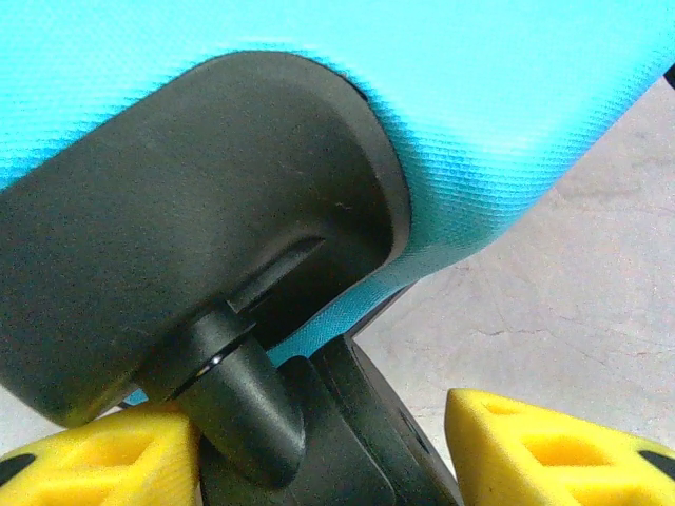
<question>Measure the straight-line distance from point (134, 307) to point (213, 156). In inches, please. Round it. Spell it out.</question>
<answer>one inch</answer>
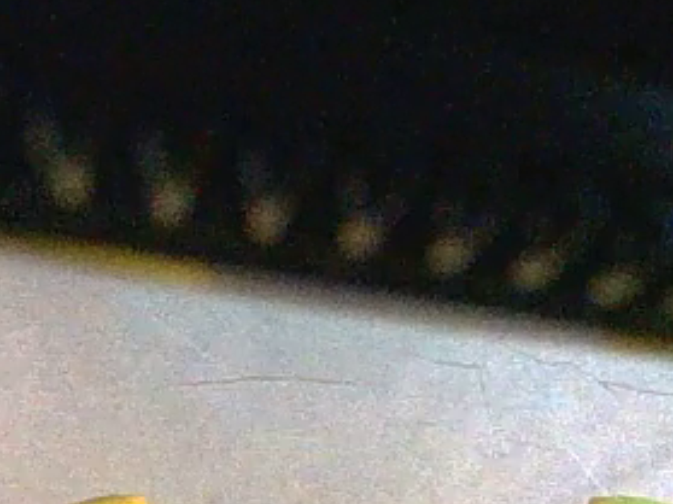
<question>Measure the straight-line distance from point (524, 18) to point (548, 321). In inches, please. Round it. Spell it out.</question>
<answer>two inches</answer>
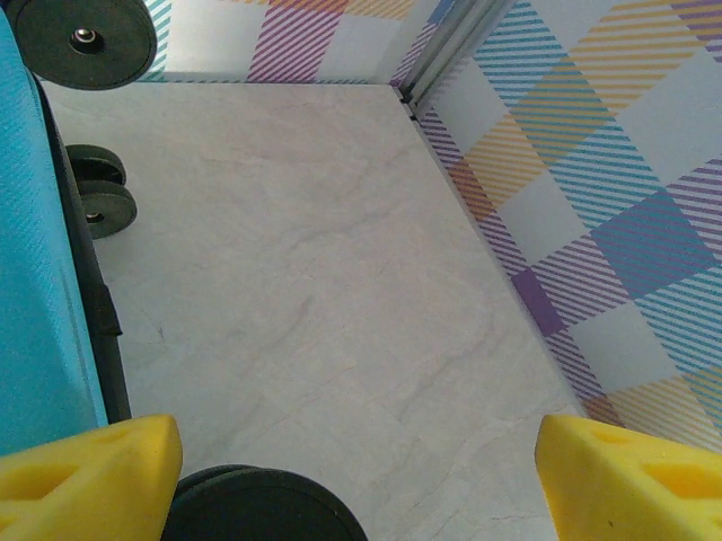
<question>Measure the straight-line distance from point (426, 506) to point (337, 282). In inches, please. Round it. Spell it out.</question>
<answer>eight inches</answer>
